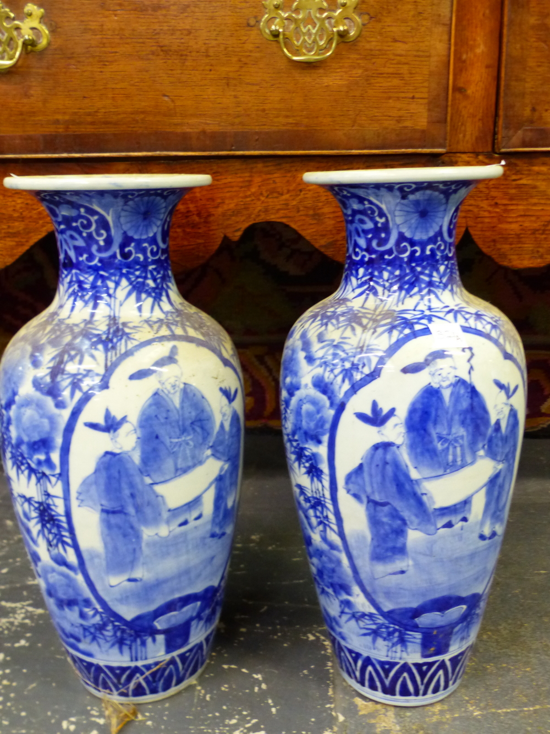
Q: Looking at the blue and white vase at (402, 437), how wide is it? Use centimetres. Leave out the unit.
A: 21.2
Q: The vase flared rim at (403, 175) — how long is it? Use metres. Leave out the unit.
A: 0.171
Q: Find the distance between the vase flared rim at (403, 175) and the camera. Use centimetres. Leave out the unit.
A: 92.8
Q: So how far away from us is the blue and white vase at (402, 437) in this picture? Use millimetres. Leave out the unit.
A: 946
